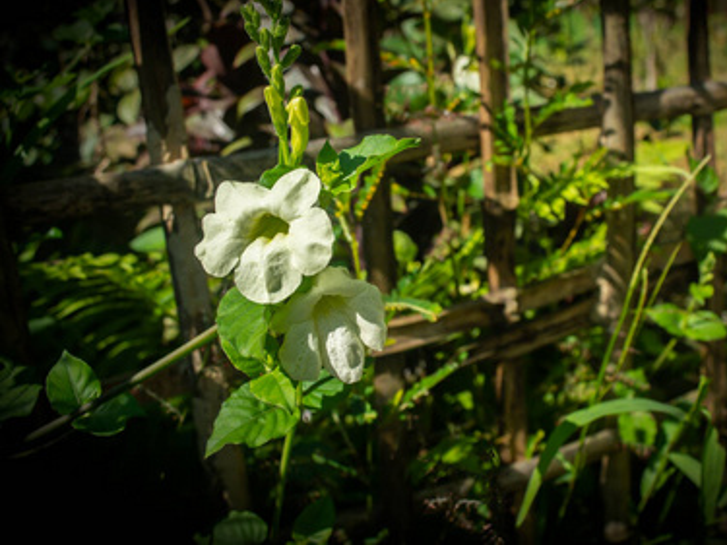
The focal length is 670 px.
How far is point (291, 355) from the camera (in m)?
0.24
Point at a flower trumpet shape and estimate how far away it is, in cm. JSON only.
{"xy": [268, 235], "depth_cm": 24.8}
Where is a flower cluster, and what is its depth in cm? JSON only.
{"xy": [282, 266], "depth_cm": 23.2}
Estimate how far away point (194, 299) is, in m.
0.38
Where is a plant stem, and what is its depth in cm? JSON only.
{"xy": [128, 383], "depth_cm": 28.3}
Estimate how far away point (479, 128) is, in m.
0.43
